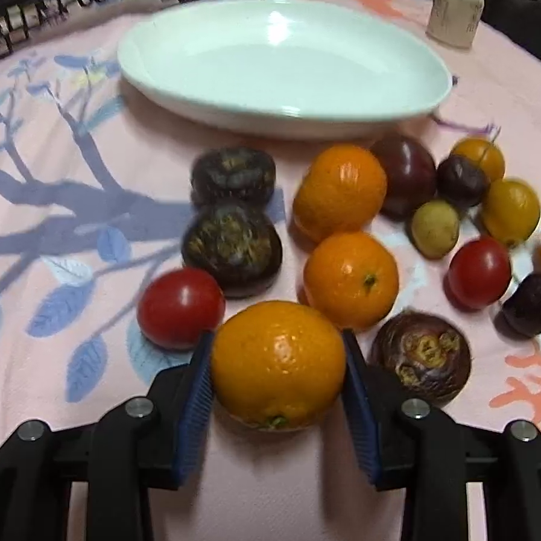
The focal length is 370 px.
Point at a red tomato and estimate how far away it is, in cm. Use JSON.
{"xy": [181, 306], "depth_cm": 12.2}
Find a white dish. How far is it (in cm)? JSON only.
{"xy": [285, 63], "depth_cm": 28.2}
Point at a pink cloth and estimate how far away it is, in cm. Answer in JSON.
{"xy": [276, 537], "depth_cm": 9.3}
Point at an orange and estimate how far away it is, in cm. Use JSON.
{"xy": [279, 365], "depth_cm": 9.1}
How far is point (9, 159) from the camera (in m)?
0.200
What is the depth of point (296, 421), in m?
0.091
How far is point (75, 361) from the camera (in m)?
0.125
